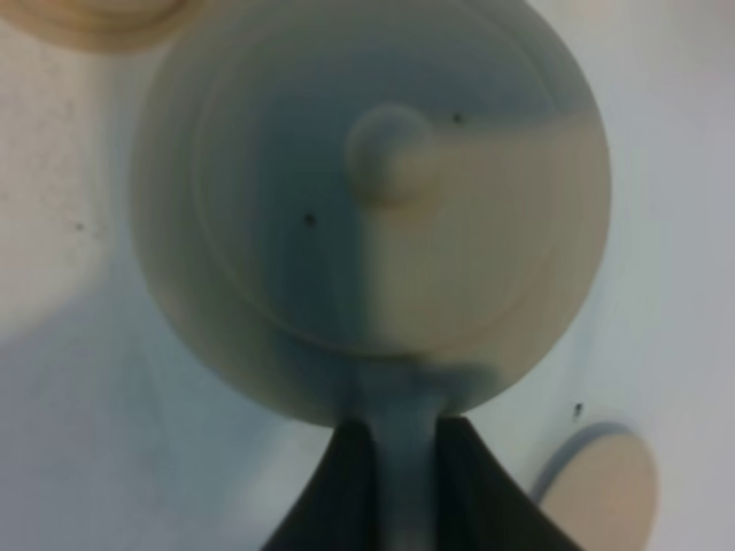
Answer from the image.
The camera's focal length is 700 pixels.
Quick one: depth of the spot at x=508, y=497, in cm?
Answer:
8.9 centimetres
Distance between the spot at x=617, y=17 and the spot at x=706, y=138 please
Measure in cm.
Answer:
8.7 centimetres
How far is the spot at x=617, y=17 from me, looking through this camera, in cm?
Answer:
30.6 centimetres
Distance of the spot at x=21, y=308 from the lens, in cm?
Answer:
19.1 centimetres
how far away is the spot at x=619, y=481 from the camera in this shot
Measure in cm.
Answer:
35.3 centimetres
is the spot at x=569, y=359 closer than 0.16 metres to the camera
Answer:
no
